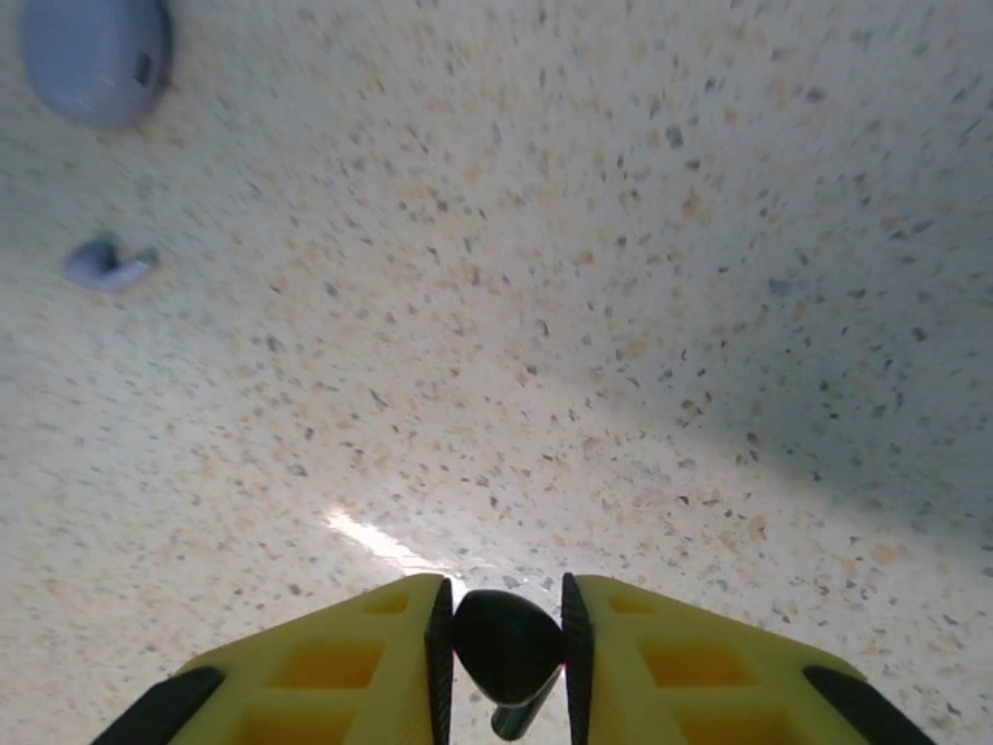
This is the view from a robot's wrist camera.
**Question:** To tow the loose lavender earbud located at column 106, row 264 farther from the glossy black earbud located at column 505, row 641, which way should the robot drag it, right or left?
**Answer:** left

**Question:** In a pixel editor, which arrow, right or left, would you hold to drag a marker placed on the loose lavender earbud located at column 106, row 264 over to the glossy black earbud located at column 505, row 641?
**Answer:** right

**Question:** In image coordinates where y increases downward, which object has the bigger y value: the loose lavender earbud located at column 106, row 264 or the glossy black earbud located at column 505, row 641?
**Answer:** the glossy black earbud

**Question:** Which way should the lavender case located at column 90, row 53 slide to reach the farther side edge of the photo, right or left?
**Answer:** right

